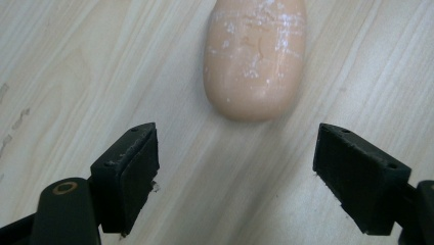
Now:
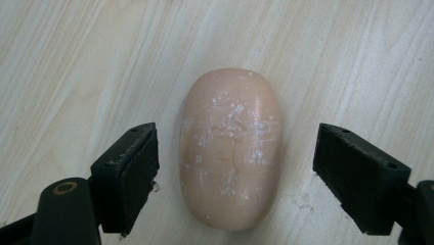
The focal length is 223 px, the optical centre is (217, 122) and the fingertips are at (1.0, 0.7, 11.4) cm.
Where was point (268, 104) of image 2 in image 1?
[297, 2]
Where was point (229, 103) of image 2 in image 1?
out of view
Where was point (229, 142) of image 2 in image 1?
[257, 29]
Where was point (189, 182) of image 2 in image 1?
[214, 66]
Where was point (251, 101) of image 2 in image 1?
out of view
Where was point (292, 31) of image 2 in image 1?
out of view
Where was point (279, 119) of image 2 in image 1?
[305, 19]
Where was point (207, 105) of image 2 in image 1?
out of view
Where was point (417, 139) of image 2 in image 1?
out of view
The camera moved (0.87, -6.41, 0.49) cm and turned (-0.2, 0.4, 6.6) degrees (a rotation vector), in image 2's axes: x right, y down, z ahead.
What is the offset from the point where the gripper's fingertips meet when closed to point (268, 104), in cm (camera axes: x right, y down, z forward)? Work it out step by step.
Match in image 1: (297, 2)
Lens distortion: small
With the camera's turn undone = (297, 2) rotated by (0.2, -0.4, -6.6) degrees = (281, -7)
Shift in y = -7 - 104 = -111 px
Pixels from centre = -7 - 122 = -129 px
Depth = (focal length * move down - pixels from centre * move ahead) / shift = (223 * (-6.41) - (-129) * 0.49) / (-111) = (-1429.43 - (-63.21)) / (-111) = -1366.22 / (-111) = 12.3 cm
Right of the camera = (x - centre x) * depth / focal length = (268 - 217) * 12.3 / 223 = 2.8 cm
Down from the camera = (y - centre y) * depth / focal length = (104 - 122) * 12.3 / 223 = -1.0 cm
From the fingertips = (right, down, depth) - fingertips = (2.8, -1.0, 12.3) - (1.0, 0.7, 11.4) = (1.8, -1.7, 0.9) cm
Is that point where the fingertips would close? maybe
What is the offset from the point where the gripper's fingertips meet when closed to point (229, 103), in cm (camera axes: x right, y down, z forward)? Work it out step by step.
Match in image 1: out of view, so can't triangulate
Estimated depth ≈ 12.0 cm
Right of the camera = (x - centre x) * depth / focal length = (229 - 217) * 12.0 / 223 = 0.6 cm
Down from the camera = (y - centre y) * depth / focal length = (103 - 122) * 12.0 / 223 = -1.0 cm
From the fingertips = (right, down, depth) - fingertips = (0.6, -1.0, 12.0) - (1.0, 0.7, 11.4) = (-0.4, -1.7, 0.6) cm
Is that point where the fingertips would close? maybe
